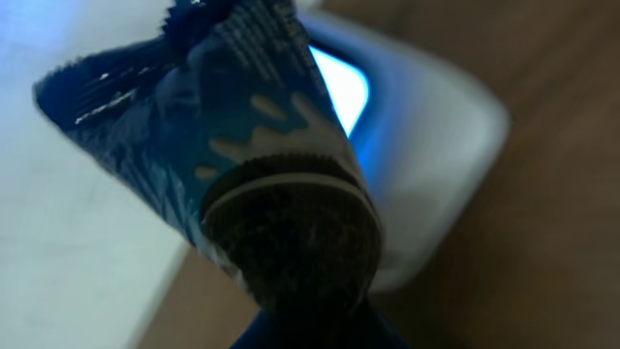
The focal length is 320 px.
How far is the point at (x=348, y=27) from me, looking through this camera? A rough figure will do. About 7in
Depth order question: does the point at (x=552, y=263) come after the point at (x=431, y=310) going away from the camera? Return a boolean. False
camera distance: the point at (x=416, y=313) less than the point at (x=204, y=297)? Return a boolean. True
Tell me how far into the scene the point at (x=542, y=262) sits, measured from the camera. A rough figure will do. About 4in
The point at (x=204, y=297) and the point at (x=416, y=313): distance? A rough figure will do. About 7in
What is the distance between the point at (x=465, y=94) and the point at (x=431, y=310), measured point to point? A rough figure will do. About 4in
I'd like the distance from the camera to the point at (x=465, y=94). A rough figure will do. About 5in
